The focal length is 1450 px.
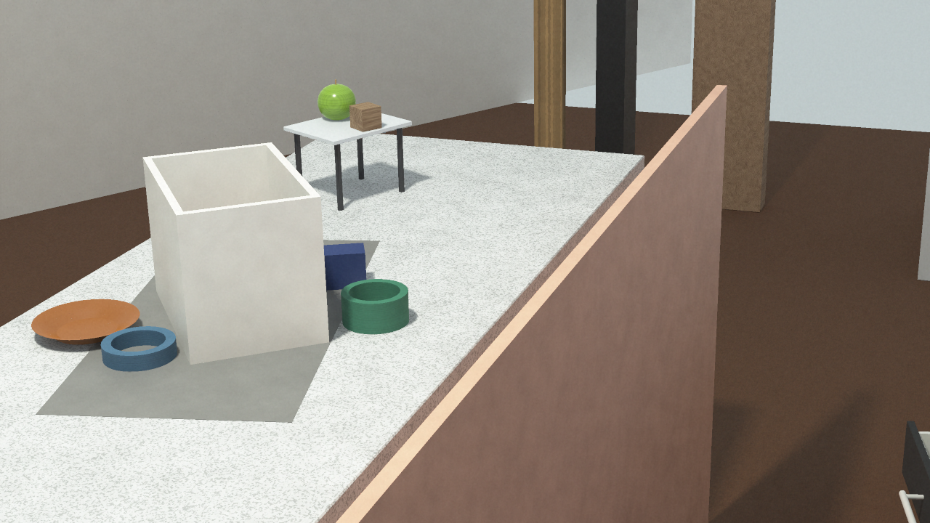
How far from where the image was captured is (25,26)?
5.208m

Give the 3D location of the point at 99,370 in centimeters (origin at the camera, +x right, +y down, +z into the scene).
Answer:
(-50.6, 15.1, 201.6)

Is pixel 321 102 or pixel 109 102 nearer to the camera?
pixel 321 102

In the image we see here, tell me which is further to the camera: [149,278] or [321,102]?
[321,102]

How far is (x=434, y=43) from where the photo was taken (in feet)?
20.995

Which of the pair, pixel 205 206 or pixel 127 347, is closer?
pixel 127 347

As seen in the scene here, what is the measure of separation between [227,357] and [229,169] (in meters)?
0.352

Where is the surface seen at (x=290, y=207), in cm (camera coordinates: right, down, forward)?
(-24.0, -7.5, 200.2)

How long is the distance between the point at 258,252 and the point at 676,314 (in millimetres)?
902

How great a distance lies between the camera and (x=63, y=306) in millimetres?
2188

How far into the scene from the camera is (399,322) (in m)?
2.124

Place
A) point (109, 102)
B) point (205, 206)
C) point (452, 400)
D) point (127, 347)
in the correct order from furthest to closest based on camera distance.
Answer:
point (109, 102) > point (205, 206) > point (127, 347) > point (452, 400)

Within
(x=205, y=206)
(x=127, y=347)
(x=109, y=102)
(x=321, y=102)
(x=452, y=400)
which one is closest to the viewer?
(x=452, y=400)

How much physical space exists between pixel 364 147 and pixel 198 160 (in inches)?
32.70

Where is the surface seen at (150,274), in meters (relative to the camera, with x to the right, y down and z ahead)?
(-0.512, 0.021, 2.364)

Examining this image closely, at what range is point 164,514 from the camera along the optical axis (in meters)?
1.644

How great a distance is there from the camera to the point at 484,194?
8.935ft

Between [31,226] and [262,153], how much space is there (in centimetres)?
324.8

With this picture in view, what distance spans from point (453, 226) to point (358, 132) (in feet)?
0.848

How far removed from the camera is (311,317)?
6.781 feet

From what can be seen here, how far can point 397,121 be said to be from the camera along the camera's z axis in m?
2.702

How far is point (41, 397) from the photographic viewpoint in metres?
1.938

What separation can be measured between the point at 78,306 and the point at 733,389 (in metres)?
2.140
